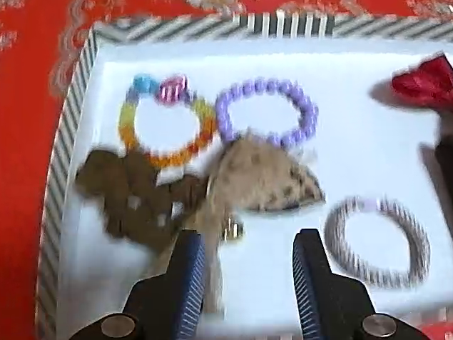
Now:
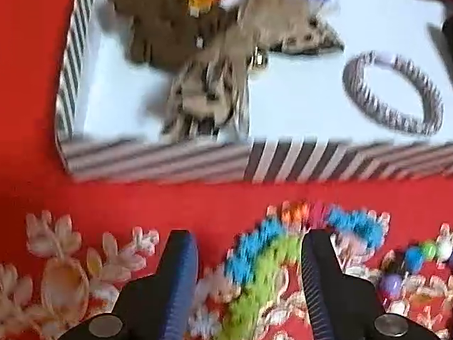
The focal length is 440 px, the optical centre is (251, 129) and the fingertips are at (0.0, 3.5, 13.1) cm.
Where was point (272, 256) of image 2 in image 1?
out of view
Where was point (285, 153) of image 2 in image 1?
out of view
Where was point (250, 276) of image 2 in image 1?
out of view
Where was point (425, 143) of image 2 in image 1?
[407, 304]
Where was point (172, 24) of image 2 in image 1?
[144, 202]
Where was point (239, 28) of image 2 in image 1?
[209, 206]
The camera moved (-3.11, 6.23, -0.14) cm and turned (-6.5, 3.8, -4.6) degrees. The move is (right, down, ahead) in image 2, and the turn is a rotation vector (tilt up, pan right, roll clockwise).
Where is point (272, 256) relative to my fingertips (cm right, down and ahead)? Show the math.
In image 1: out of view, so can't triangulate
Depth: about 18.1 cm
Right of the camera: about 0.9 cm
Down from the camera: about 5.4 cm
From the fingertips = (right, down, depth) - fingertips = (0.9, 5.4, 18.1) - (0.0, 3.5, 13.1) = (0.9, 1.9, 5.0) cm
If I closed now, would that point be between the fingertips? no
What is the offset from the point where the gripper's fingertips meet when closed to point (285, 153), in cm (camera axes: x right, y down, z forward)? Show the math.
In image 1: out of view, so can't triangulate
Depth: about 17.6 cm
Right of the camera = (x - centre x) * depth / focal length = (285 - 251) * 17.6 / 440 = 1.4 cm
Down from the camera = (y - centre y) * depth / focal length = (153 - 129) * 17.6 / 440 = 1.0 cm
From the fingertips = (right, down, depth) - fingertips = (1.4, 1.0, 17.6) - (0.0, 3.5, 13.1) = (1.4, -2.5, 4.5) cm
If I closed now, would that point be between the fingertips? no
